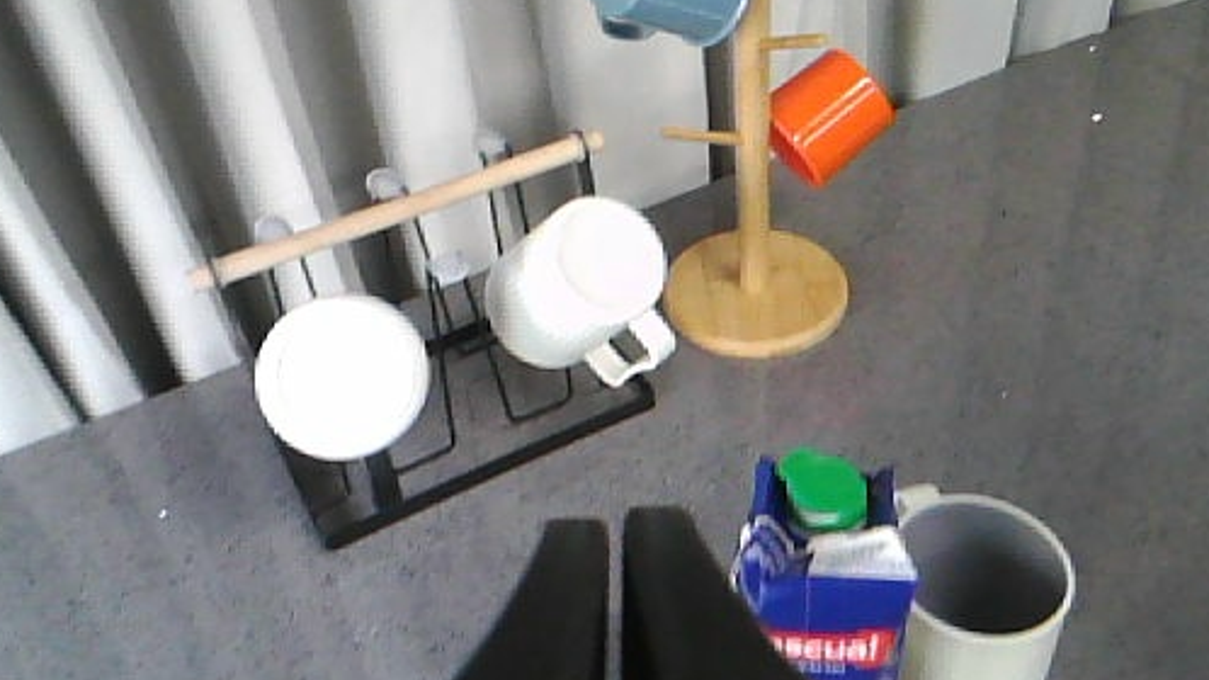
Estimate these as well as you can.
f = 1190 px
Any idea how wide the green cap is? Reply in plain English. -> I'd say 3.0 centimetres.
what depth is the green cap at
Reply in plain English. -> That's 46.6 centimetres.
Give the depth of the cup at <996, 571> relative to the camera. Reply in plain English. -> The depth is 58.6 centimetres.
